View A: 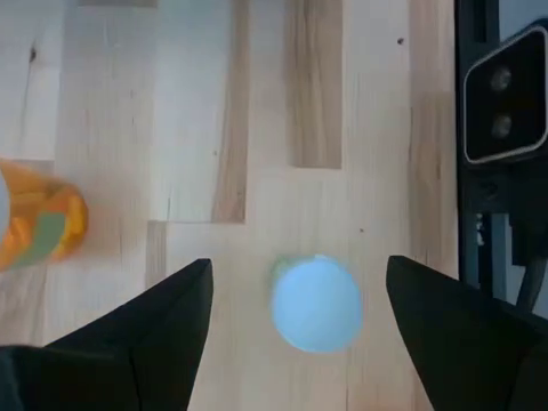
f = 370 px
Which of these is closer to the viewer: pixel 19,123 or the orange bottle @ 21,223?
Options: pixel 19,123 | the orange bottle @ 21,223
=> the orange bottle @ 21,223
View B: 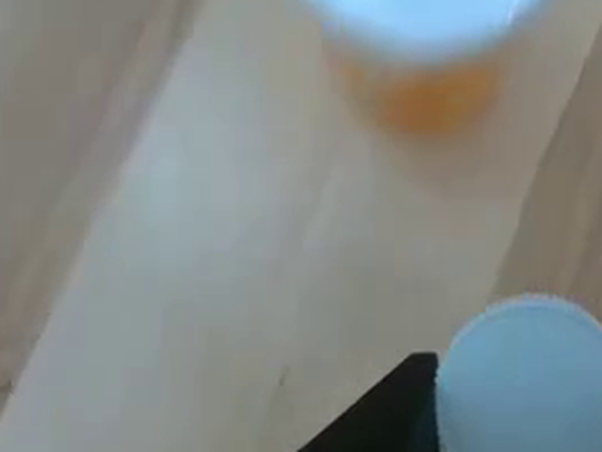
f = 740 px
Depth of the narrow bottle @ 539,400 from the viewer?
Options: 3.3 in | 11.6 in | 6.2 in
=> 3.3 in
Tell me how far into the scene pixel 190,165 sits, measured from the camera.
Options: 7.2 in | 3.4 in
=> 7.2 in
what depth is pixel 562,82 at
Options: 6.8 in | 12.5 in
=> 6.8 in
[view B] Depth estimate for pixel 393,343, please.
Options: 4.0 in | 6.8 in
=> 6.8 in
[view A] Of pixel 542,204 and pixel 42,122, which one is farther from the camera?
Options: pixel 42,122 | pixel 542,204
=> pixel 42,122
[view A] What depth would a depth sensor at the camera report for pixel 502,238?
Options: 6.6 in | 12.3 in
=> 6.6 in
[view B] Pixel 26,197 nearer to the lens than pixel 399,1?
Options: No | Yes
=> No
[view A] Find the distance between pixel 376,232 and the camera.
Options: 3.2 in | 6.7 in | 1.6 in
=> 6.7 in
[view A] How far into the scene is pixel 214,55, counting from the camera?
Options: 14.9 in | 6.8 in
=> 6.8 in
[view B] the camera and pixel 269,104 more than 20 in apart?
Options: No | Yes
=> No
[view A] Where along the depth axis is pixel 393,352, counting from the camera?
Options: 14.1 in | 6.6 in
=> 6.6 in
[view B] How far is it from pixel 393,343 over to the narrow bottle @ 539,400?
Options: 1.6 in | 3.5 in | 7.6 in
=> 3.5 in
